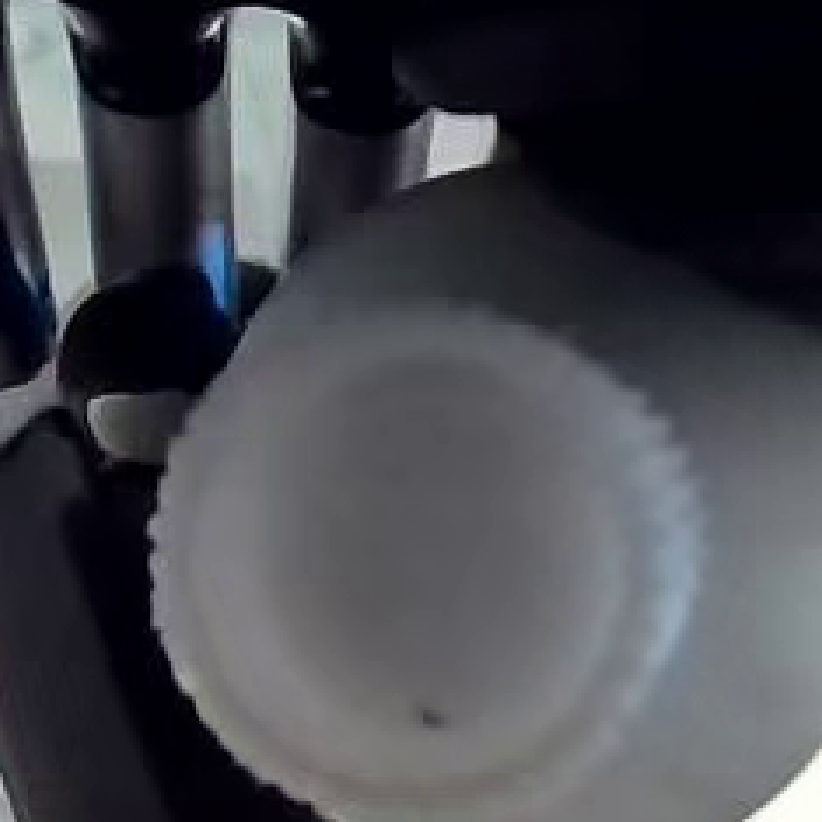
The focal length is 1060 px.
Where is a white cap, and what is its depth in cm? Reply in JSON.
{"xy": [519, 564], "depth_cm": 7.3}
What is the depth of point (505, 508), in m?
0.073
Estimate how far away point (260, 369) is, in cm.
7.9
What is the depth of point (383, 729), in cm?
7.9
